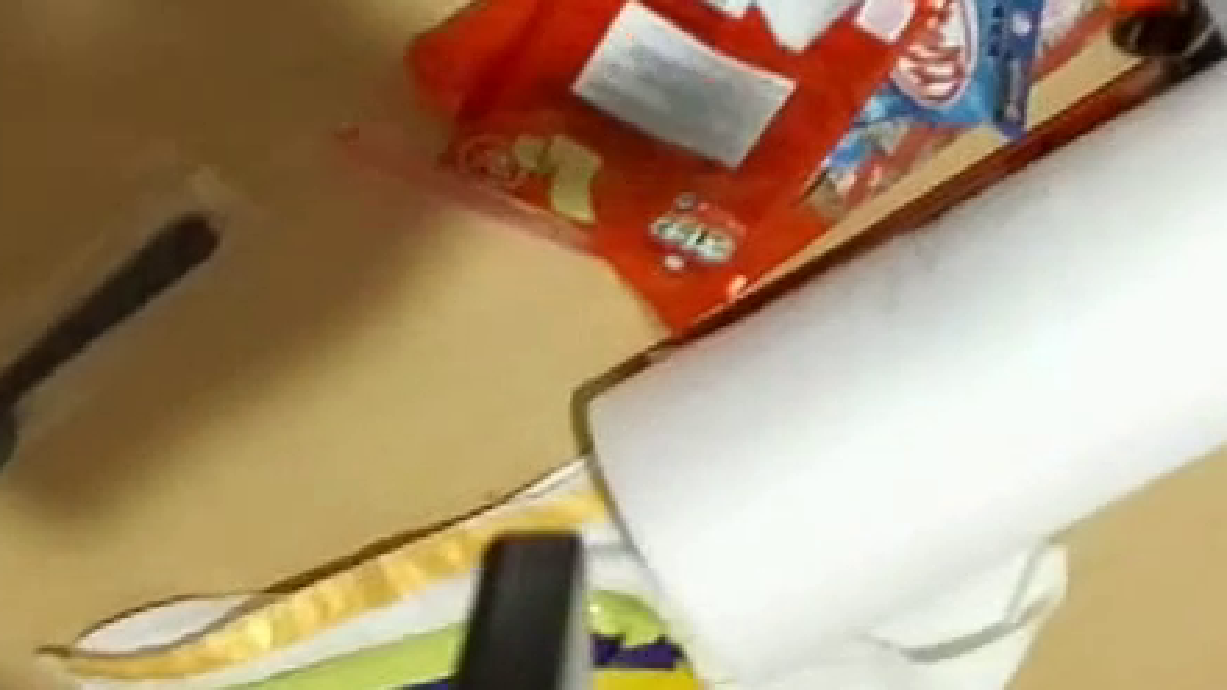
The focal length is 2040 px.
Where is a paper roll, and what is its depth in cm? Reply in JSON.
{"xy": [1050, 346], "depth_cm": 63.5}
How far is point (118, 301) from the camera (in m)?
0.65
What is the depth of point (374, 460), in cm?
71.0
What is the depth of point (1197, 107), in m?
0.63
